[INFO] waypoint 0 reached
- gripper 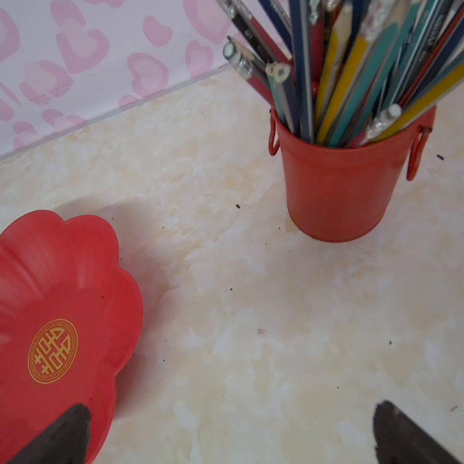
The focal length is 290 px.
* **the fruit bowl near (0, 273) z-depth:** 30.9 cm
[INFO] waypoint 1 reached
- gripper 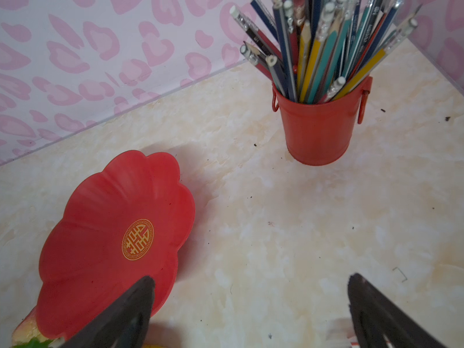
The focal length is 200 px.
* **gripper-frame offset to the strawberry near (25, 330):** left by 28.8 cm; down by 19.3 cm; forward by 8.1 cm
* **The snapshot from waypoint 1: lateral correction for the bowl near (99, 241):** left
